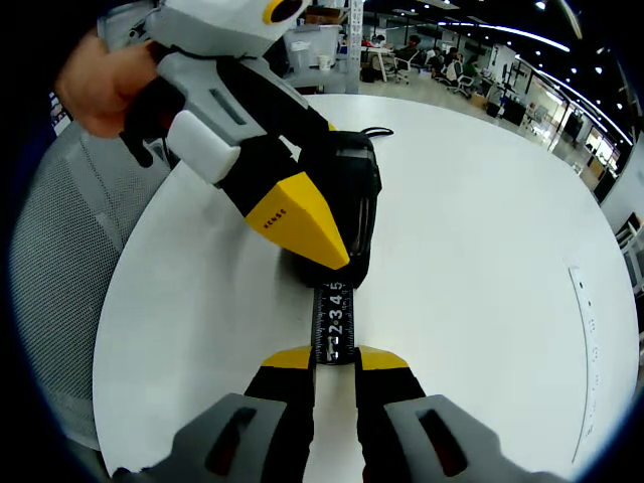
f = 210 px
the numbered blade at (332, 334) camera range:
112 millimetres
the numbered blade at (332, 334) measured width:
23 millimetres
